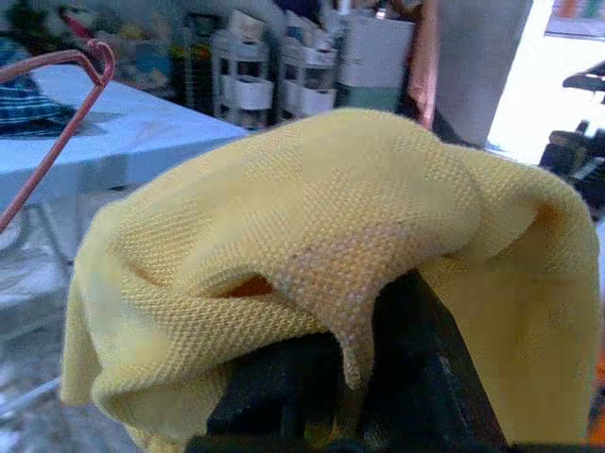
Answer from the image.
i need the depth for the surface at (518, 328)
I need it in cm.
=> approximately 10.1 cm
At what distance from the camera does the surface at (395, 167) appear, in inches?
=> approximately 2.5 in
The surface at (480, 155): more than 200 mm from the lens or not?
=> no
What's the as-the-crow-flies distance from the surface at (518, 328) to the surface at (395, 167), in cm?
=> approximately 6.7 cm
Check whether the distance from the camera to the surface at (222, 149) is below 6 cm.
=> no
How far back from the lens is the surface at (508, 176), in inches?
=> approximately 2.8 in
